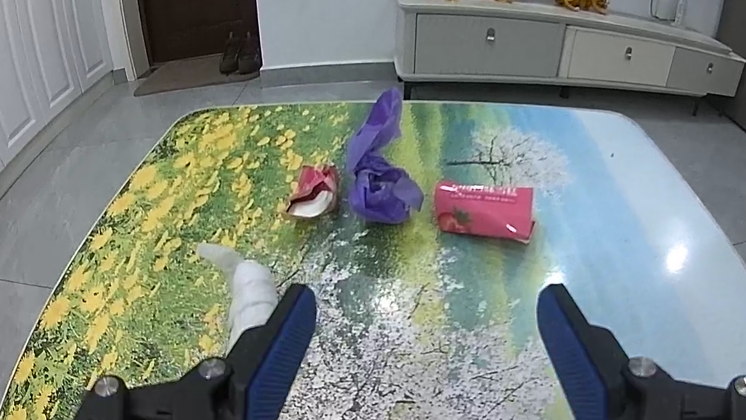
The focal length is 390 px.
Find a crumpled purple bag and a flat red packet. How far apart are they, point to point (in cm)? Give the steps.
Crumpled purple bag: pixel (380, 170), depth ≈ 27.2 cm
Flat red packet: pixel (485, 208), depth ≈ 26.7 cm
Offset across the image ≈ 7.6 cm
Depth offset = 27.2 − 26.7 = 0.5 cm
Total distance = √(offset across the image² + depth offset²) = √(7.6² + 0.5²) = 7.6 cm
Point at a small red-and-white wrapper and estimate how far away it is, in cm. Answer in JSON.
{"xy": [313, 192], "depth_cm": 28.1}
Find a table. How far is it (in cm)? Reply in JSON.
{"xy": [657, 215], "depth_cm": 31.2}
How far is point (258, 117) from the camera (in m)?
0.425
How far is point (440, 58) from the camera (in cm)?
139.0
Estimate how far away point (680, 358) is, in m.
0.196
